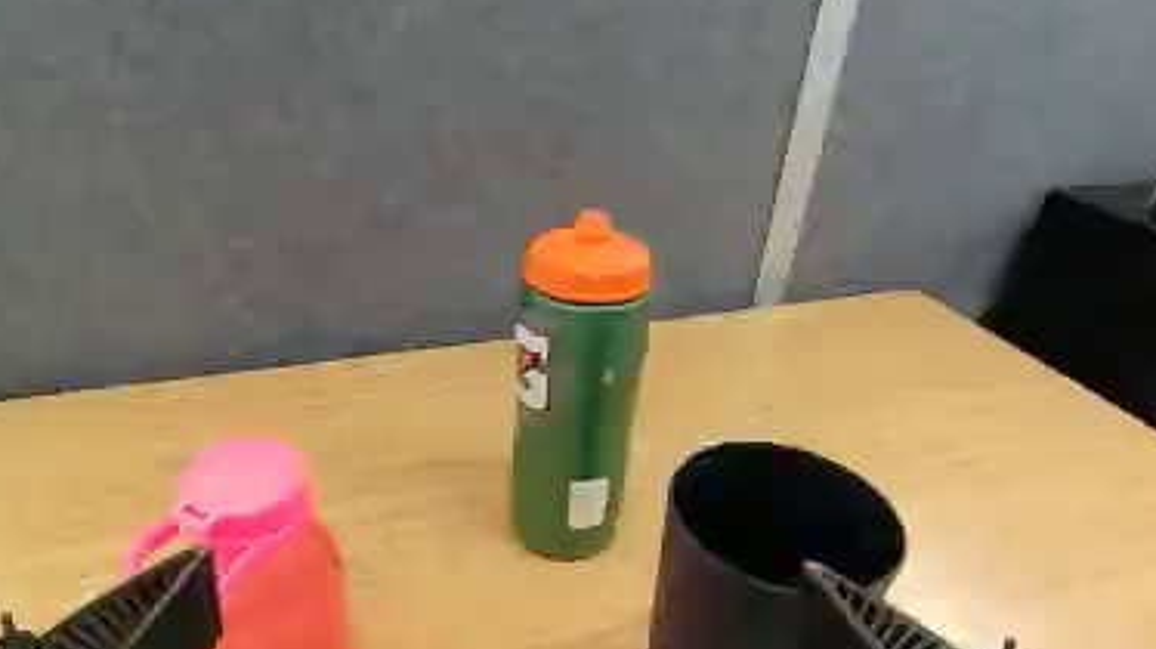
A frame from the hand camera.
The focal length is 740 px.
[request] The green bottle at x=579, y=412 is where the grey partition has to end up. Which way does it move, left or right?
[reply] right
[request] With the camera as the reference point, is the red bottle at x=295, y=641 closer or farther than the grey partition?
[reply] closer
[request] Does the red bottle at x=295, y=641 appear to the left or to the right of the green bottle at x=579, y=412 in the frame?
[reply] left
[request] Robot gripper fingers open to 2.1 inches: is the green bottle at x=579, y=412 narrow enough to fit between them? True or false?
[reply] false
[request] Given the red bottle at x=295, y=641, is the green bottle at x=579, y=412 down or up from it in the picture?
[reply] up
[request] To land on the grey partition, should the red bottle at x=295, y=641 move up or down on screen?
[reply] up
